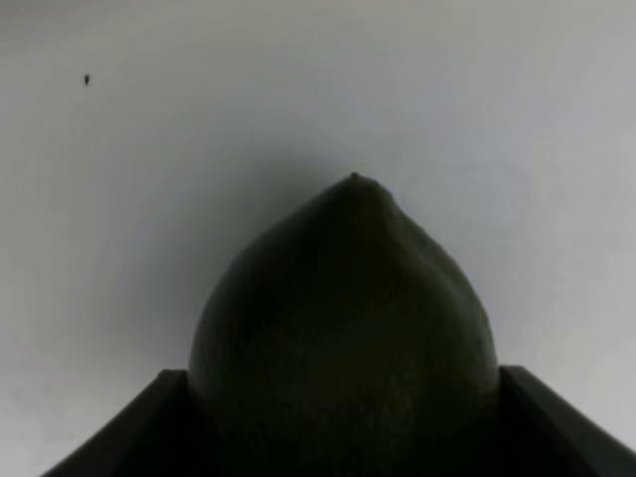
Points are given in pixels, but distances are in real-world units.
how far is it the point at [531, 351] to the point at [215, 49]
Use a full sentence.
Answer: A straight line from the point at [531, 351] to the point at [215, 49] would be 10.4 centimeters long.
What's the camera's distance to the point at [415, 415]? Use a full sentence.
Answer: The depth of the point at [415, 415] is 9.3 centimeters.
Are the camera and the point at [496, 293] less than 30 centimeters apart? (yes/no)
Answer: yes
